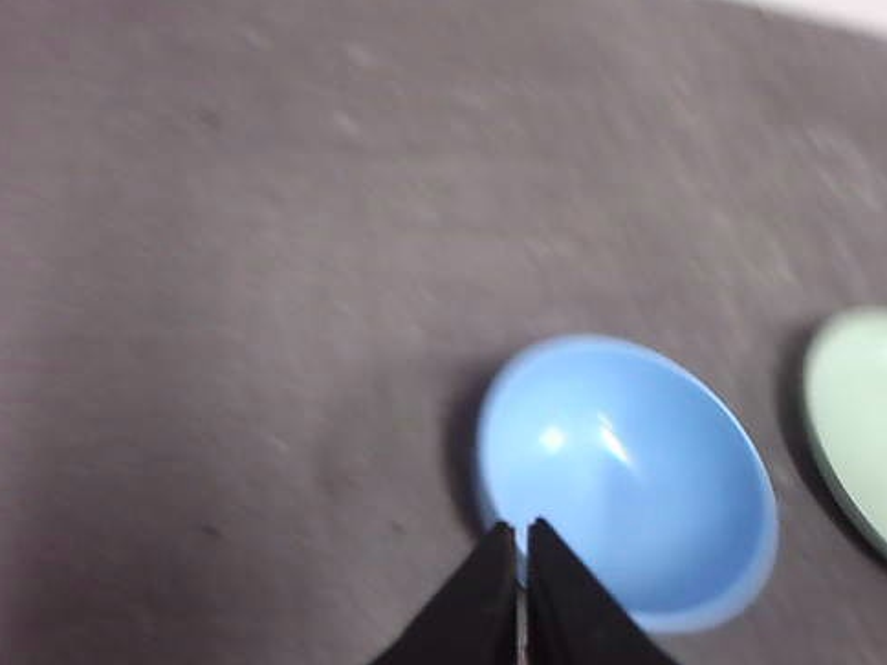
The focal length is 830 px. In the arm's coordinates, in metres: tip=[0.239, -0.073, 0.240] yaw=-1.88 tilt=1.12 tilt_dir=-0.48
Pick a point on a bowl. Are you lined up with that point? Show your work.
Bowl: pixel (629, 477)
Spot straight below the gripper: below the image
Error right in the image ≈ 0.123 m
Error up in the image ≈ 0.163 m
Image right, in the arm's axes = (cos(yaw), sin(yaw)) = (cos(-1.88), sin(-1.88)) = (-0.304, -0.953)
Image up, in the arm's axes = (-sin(yaw), cos(yaw)) = (0.953, -0.304)
Move = error right × image right + error up × image up = 0.123 × (-0.304, -0.953) + 0.163 × (0.953, -0.304) = (0.118, -0.167) m
New position = tip + move = (0.239, -0.073) + (0.118, -0.167) = (0.357, -0.240) m
Distance to move = √(0.118² + (-0.167)²) = 0.204 m
Lined up (within 0.02 m)? 0.204 ≥ 0.02, so no
